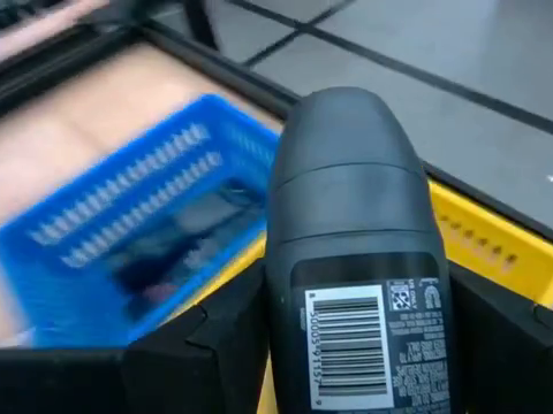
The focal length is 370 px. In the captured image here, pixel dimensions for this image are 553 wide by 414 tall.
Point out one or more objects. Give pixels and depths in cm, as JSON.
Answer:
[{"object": "dark grey bottle", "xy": [354, 230], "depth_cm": 7.6}]

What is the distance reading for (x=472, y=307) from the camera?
3.00 inches

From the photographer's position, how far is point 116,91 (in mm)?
369

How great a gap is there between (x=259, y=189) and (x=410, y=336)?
192mm

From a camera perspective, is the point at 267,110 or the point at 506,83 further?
the point at 506,83

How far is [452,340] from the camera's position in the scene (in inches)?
2.88

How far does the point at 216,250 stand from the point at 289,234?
5.97 inches

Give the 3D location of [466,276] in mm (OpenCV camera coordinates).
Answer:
(46, 17, 86)

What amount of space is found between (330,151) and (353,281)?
1.22 inches

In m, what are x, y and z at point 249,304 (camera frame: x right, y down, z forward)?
(-0.005, 0.020, 0.078)

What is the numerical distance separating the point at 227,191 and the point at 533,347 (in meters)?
0.22

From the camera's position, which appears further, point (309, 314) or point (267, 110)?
point (267, 110)

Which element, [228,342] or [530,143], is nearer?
[228,342]

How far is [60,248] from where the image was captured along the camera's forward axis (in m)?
0.22

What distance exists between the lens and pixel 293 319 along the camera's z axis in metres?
0.08

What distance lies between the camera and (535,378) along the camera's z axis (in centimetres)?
5.7

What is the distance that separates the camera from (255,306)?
3.21 inches

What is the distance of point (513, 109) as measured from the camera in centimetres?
132.7
